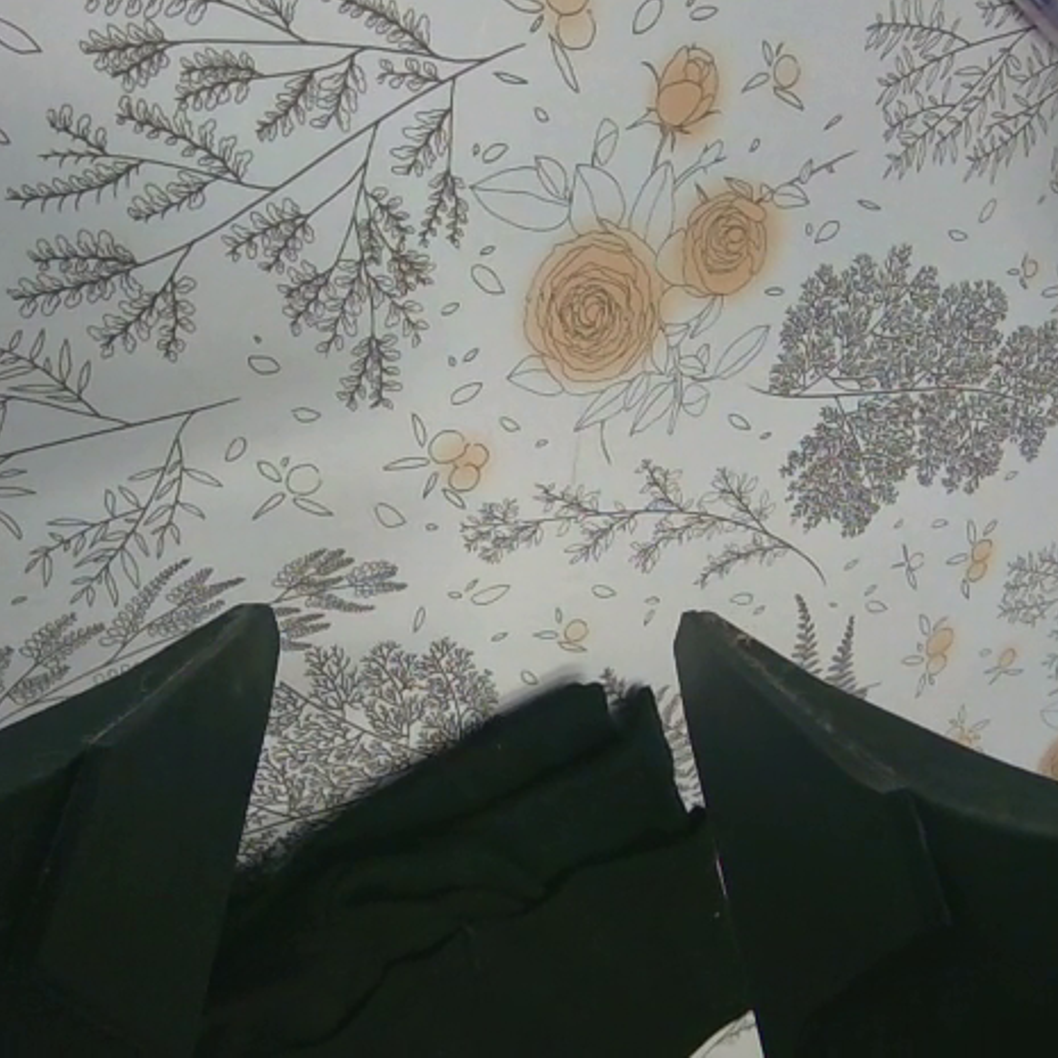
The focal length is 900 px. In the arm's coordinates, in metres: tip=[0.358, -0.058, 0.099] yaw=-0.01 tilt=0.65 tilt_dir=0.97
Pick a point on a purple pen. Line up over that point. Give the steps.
Purple pen: pixel (1038, 10)
Where the gripper would land: (349, 488)
Gap right in the image ≈ 0.194 m
Gap up in the image ≈ 0.116 m
Image right, in the arm's axes = (cos(yaw), sin(yaw)) = (cos(-0.01), sin(-0.01)) = (1.000, -0.010)
Image up, in the arm's axes = (-sin(yaw), cos(yaw)) = (0.010, 1.000)
Move = gap right × image right + gap up × image up = 0.194 × (1.000, -0.010) + 0.116 × (0.010, 1.000) = (0.195, 0.114) m
Goal = tip + move = (0.358, -0.058) + (0.195, 0.114) = (0.553, 0.056) m
Distance to move = √(0.195² + 0.114²) = 0.226 m
Lined up before the move (within 0.02 m)? 0.226 ≥ 0.02, so no
